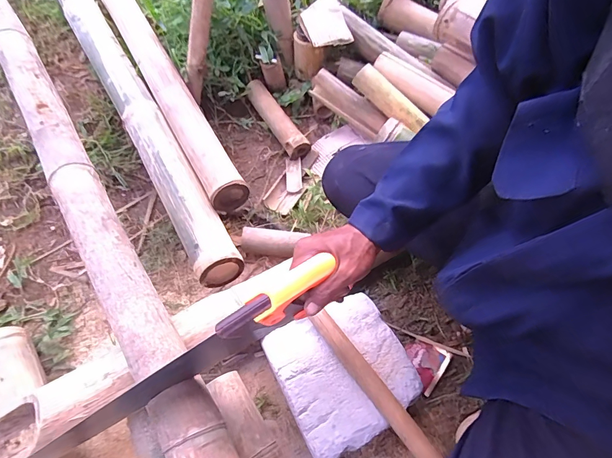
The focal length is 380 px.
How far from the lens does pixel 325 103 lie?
2.941 ft

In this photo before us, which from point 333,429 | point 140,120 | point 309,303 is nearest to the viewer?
point 309,303

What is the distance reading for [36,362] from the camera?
651 millimetres

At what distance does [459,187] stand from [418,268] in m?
0.363

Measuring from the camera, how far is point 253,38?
916 mm

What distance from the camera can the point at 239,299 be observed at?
596 millimetres

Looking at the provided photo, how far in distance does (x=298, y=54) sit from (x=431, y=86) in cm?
31.7

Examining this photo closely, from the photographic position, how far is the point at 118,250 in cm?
55.9

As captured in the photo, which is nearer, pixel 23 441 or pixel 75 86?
pixel 23 441

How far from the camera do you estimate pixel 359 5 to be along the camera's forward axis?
98.3 centimetres

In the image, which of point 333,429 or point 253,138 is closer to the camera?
point 333,429

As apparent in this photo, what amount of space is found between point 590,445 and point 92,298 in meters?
0.819

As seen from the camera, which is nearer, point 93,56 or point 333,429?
point 333,429

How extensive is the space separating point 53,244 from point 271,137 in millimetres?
528

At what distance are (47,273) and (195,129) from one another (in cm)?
42.8

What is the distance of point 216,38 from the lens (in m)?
0.920

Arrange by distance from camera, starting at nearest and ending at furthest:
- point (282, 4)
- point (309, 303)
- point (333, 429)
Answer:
1. point (309, 303)
2. point (333, 429)
3. point (282, 4)

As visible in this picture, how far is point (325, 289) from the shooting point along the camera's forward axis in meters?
0.401

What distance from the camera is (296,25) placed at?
2.976 ft

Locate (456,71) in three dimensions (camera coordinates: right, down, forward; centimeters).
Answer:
(32.4, -33.8, 83.9)

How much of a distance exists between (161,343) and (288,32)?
736 mm

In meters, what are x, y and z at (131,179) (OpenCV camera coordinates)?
(-0.399, -0.112, 0.878)

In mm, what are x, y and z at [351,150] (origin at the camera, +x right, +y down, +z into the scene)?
(76, -130, 639)
